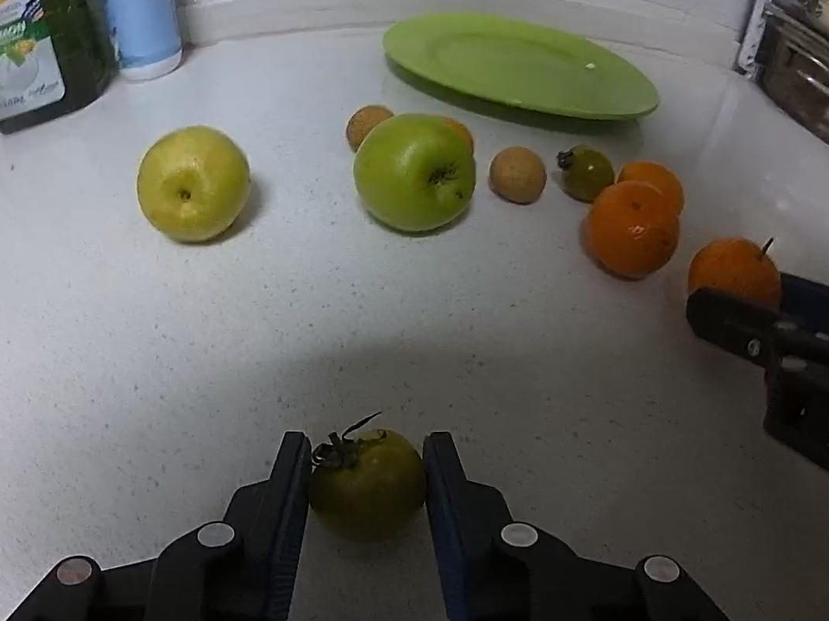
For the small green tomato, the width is 1in.
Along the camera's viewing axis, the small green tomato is 4in out.
